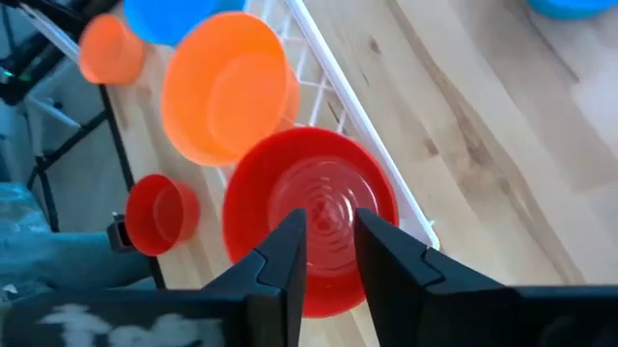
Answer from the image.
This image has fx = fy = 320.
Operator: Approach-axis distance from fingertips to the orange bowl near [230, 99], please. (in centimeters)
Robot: 18.5cm
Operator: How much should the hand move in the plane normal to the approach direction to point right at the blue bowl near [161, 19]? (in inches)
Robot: 6.1in left and 3.5in up
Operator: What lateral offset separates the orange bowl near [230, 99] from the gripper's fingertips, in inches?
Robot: 3.1in left
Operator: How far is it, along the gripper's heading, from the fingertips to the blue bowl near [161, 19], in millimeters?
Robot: 243mm
